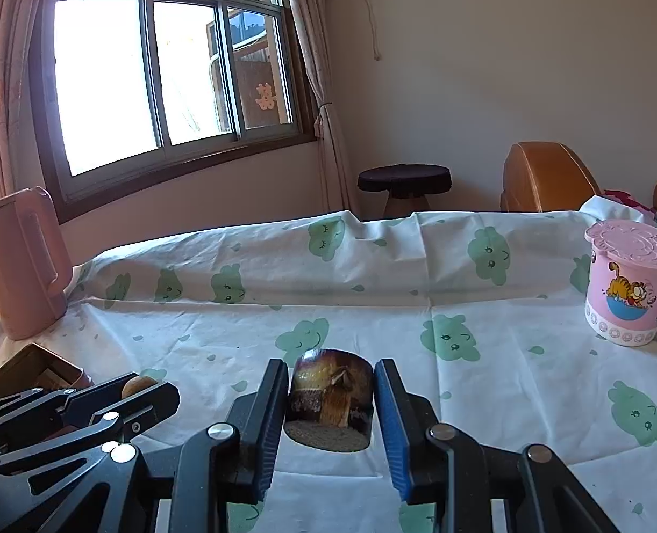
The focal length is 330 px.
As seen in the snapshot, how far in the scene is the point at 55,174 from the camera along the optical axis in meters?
0.863

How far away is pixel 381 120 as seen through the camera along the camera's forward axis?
2.293 metres

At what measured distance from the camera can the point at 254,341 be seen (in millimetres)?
290

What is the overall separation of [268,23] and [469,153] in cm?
172.0

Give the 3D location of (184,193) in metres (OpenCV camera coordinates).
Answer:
(-0.675, -0.349, 1.420)

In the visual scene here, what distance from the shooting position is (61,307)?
401mm

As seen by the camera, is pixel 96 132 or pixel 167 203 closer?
pixel 96 132

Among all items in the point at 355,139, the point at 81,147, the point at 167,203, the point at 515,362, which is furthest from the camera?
the point at 355,139

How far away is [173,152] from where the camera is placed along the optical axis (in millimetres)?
1390

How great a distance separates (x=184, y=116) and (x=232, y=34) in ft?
2.313

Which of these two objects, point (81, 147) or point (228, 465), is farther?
point (81, 147)

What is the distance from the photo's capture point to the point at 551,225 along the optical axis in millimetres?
306

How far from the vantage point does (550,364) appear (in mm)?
200

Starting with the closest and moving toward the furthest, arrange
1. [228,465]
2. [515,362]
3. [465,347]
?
[228,465] < [515,362] < [465,347]

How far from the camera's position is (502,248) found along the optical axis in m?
0.303

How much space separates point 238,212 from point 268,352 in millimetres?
1571

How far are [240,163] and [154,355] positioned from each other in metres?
1.598

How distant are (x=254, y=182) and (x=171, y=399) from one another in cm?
179.0

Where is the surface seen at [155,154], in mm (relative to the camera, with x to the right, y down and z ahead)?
(-791, -526, 1309)

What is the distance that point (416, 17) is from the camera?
1821 millimetres

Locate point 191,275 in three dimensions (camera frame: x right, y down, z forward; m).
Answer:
(-0.168, 0.009, 0.382)

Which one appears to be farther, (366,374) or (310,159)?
(310,159)

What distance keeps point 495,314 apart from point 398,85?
2.341m
